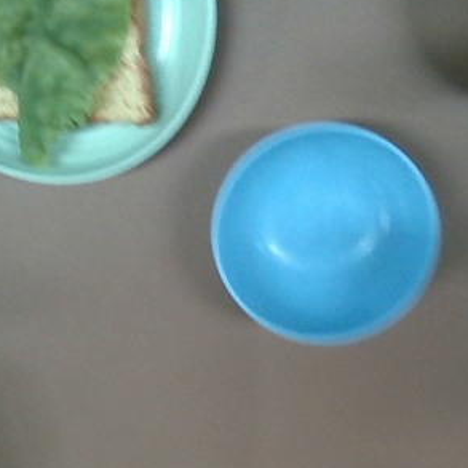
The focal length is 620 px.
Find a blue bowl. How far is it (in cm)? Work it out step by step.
Location: (326, 224)
Endpoints: (245, 153), (404, 312)
Apparent size = √((404 − 245)² + (312 − 153)²) = 225 px
Physical size ≈ 13.8 cm
Depth = focal length × physical size ÷ apparent size = 620 × 13.8 ÷ 225 = 38.0 cm
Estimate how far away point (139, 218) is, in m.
0.424
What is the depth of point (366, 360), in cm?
46.8
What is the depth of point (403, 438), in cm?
49.5
